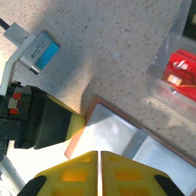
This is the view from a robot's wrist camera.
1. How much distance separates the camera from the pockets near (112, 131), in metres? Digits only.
0.191
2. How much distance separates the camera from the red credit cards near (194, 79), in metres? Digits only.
0.125
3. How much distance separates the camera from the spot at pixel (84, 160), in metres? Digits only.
0.078
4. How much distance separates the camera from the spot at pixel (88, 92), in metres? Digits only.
0.222
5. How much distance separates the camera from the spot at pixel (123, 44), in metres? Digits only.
0.195
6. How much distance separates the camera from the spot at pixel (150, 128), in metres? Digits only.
0.180
